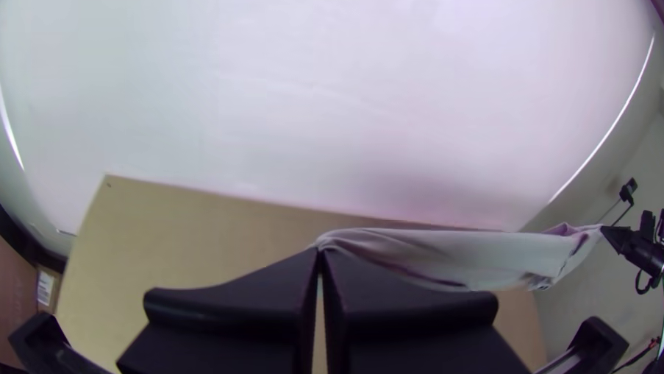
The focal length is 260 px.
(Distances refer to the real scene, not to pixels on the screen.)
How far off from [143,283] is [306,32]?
1.434 feet

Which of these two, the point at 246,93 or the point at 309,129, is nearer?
the point at 246,93

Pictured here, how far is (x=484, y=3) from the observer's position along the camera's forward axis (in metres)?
0.254

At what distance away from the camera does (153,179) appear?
41.6 cm

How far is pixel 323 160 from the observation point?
45.4cm

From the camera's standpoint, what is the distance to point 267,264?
40.8 centimetres

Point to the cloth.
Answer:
(469, 258)

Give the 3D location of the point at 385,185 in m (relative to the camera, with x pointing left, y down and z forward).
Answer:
(-0.114, -0.002, 0.532)

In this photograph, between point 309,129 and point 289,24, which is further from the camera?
point 309,129

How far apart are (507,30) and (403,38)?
0.666ft

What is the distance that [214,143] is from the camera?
1.276 feet

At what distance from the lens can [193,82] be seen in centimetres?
30.3

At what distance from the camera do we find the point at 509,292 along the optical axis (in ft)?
1.889

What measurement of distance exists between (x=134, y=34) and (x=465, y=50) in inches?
19.33

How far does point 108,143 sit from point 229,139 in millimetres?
256

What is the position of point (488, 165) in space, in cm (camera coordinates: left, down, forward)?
(-38.3, -5.2, 53.6)

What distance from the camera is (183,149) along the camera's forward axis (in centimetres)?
38.4

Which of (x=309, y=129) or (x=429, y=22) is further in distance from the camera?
(x=309, y=129)
